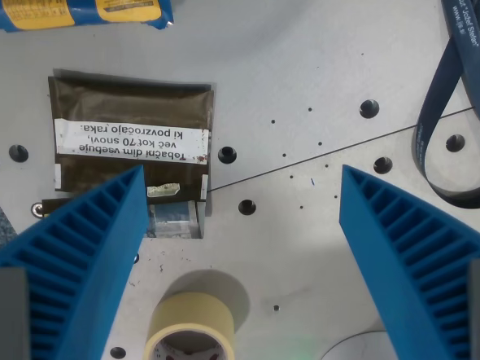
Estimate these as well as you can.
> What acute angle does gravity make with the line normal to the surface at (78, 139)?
~8°
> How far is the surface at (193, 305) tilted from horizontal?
~89°
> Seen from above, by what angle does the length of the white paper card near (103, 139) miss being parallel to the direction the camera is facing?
~84°
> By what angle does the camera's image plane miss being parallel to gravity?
~65°
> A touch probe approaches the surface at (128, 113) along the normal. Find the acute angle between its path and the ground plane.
~85°
